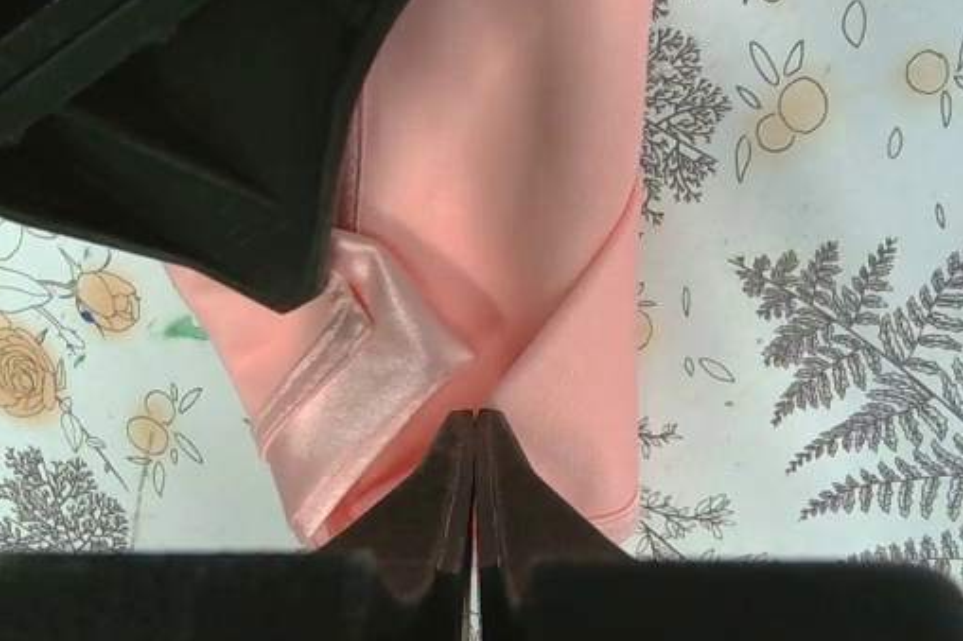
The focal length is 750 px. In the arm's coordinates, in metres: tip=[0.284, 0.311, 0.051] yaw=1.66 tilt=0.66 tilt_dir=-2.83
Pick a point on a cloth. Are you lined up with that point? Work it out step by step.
Cloth: at (485, 267)
Going straight down, the gripper lands at: (491, 400)
Error right in the image ≈ -0.002 m
Error up in the image ≈ 0.029 m
Image right, in the arm's axes = (cos(yaw), sin(yaw)) = (cos(1.66), sin(1.66)) = (-0.089, 0.996)
Image up, in the arm's axes = (-sin(yaw), cos(yaw)) = (-0.996, -0.089)
Move = error right * image right + error up * image up = -0.002 * (-0.089, 0.996) + 0.029 * (-0.996, -0.089) = (-0.029, -0.005) m
New position = tip + move = (0.284, 0.311) + (-0.029, -0.005) = (0.255, 0.306) m
Length of the move = sqrt((-0.029)^2 + (-0.005)^2) = 0.029 m
Lined up (within 0.02 m)? 0.029 >= 0.02, so no
